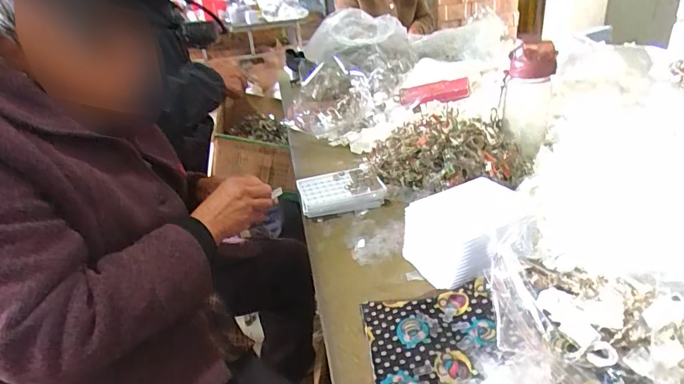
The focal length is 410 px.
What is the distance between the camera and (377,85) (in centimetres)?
111.4

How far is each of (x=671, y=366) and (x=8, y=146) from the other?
64.9cm

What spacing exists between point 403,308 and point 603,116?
2.110 ft

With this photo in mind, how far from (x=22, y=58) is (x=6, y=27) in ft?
0.122

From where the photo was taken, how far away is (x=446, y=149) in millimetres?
627

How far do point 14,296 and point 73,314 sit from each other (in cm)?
5.5

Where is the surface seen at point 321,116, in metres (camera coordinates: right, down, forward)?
(-0.051, -0.185, 1.000)

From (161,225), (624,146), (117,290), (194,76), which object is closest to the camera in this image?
(117,290)

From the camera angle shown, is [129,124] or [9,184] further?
[129,124]

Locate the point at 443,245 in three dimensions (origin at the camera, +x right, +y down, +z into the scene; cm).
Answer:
(13.5, 7.1, 54.3)

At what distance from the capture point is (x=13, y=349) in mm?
402

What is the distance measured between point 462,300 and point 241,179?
0.381 meters

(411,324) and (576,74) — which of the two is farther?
(576,74)

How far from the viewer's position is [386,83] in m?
1.110

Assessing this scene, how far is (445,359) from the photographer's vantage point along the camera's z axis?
14.76 inches

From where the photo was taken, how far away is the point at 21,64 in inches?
20.31

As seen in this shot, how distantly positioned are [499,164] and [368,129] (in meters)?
0.344

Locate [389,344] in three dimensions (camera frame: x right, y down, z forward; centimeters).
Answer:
(4.7, 15.1, 40.5)

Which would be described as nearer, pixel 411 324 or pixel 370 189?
pixel 411 324

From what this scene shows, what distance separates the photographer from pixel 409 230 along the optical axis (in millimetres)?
523

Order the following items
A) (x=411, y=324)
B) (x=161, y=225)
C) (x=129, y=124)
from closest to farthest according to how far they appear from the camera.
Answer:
1. (x=411, y=324)
2. (x=161, y=225)
3. (x=129, y=124)

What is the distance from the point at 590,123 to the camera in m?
0.820

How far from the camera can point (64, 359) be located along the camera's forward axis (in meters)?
0.425
